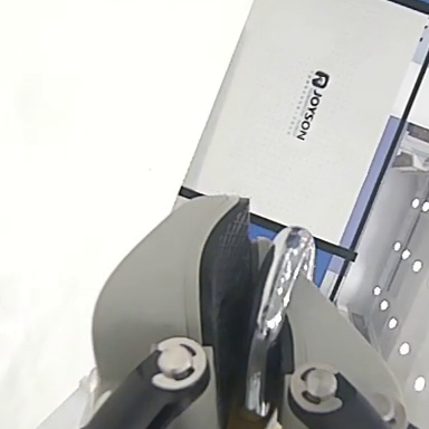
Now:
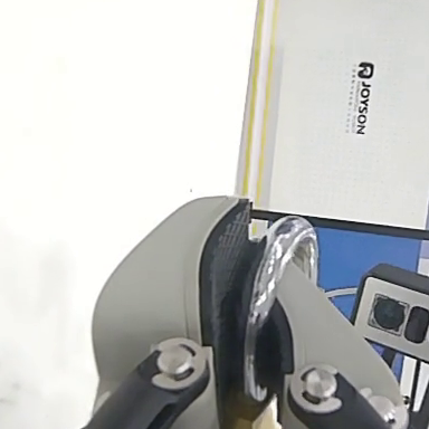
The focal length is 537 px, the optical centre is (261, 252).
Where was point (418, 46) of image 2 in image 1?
[373, 70]
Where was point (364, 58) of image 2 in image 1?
[321, 68]
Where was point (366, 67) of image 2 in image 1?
[322, 77]
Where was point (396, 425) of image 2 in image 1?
on the gripper
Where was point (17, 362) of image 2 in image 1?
out of view
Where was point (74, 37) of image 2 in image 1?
out of view
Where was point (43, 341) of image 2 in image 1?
out of view
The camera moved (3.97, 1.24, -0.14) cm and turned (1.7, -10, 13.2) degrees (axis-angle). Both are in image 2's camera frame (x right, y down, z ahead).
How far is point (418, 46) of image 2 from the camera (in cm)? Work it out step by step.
Same point in image 1: (373, 70)
Lens distortion: small
Without the rotation = (373, 70) rotated by (-1.7, 10, -13.2) degrees = (427, 47)
Parallax in x = 427 - 418 = 9 px, too small to triangulate
Depth by eye ≈ 279.0 cm
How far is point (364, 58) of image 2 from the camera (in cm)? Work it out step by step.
Same point in image 1: (321, 68)
Lens distortion: small
Without the rotation = (321, 68) rotated by (-1.7, 10, -13.2) degrees = (373, 61)
Parallax in x = 373 - 364 = 9 px, too small to triangulate
Depth by eye ≈ 288.7 cm
